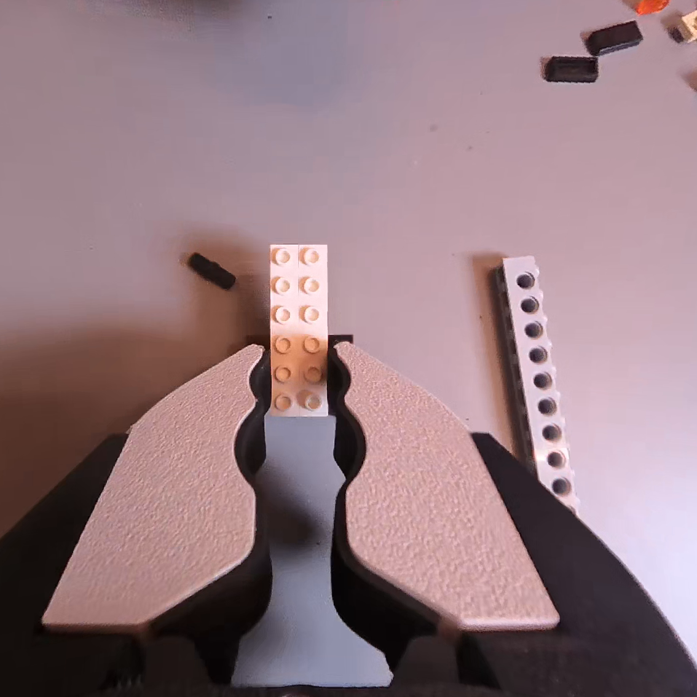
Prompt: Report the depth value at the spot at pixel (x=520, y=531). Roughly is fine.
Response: 8 cm

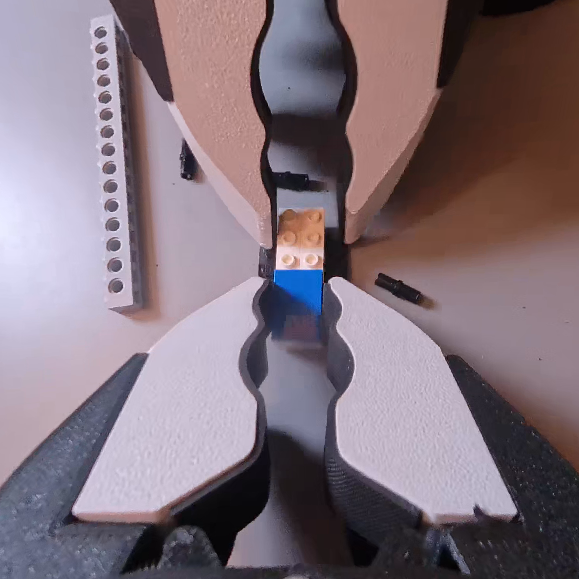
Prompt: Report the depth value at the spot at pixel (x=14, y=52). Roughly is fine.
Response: 20 cm

